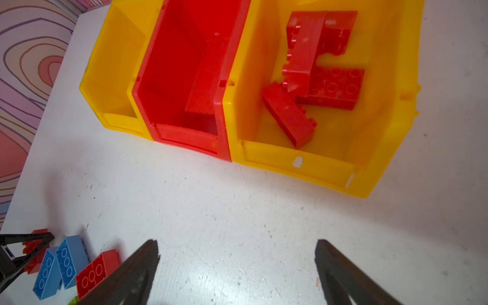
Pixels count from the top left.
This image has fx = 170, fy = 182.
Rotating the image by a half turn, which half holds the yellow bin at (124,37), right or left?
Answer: right
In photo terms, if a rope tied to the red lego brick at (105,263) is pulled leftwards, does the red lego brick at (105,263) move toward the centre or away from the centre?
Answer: away from the centre
